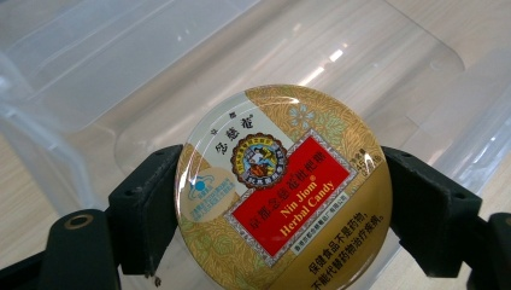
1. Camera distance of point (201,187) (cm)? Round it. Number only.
8
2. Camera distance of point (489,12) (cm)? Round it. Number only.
28
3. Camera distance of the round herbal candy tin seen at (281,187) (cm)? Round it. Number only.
8
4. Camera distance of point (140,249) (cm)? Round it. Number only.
7
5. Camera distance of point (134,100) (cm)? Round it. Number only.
24
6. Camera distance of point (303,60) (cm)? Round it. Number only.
25
